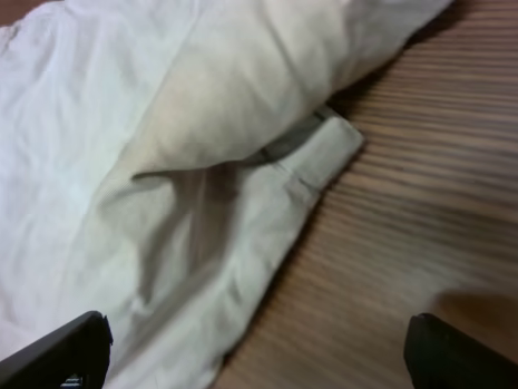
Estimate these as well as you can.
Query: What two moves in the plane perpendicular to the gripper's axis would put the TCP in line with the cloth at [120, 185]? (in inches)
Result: 1.8 to the left, then 1.0 up
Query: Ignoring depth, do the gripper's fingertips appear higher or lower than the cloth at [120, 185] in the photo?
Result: lower
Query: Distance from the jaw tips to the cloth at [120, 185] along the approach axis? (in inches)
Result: 1.4
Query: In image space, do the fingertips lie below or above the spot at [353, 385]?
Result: above
